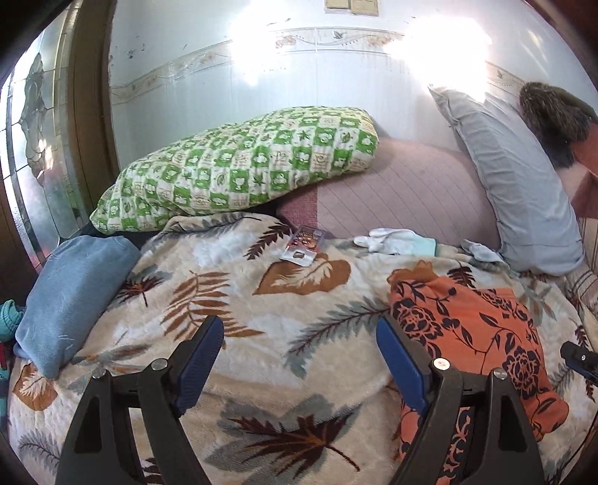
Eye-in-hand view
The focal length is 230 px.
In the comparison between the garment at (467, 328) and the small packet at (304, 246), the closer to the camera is the garment.
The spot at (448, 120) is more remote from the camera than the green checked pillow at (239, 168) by 119 millimetres.
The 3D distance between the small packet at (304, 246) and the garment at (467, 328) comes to 306 millimetres.
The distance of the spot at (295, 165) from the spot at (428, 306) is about 312 millimetres.
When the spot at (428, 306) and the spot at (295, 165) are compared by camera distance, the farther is the spot at (295, 165).
